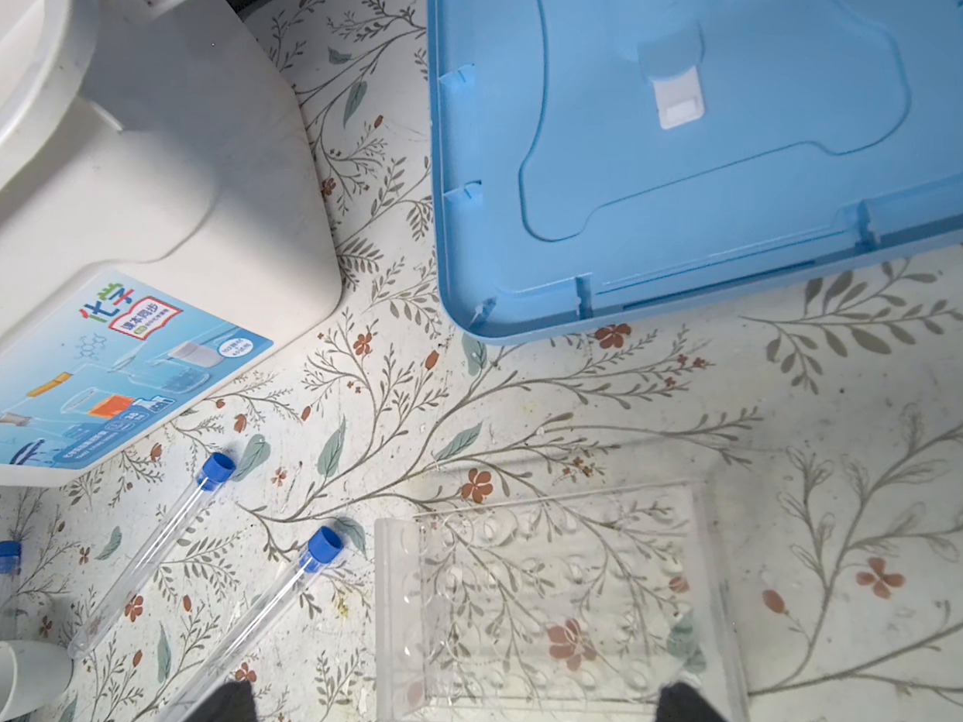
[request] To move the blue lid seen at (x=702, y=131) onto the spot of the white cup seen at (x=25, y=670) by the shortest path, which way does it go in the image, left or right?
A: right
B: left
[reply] B
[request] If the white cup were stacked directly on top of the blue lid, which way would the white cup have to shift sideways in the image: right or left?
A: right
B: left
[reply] A
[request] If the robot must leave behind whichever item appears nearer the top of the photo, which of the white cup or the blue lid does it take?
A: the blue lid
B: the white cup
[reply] B
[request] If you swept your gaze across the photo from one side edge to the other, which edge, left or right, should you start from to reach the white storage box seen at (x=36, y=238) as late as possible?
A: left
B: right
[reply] B
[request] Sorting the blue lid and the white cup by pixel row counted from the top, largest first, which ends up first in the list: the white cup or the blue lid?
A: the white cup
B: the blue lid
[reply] A
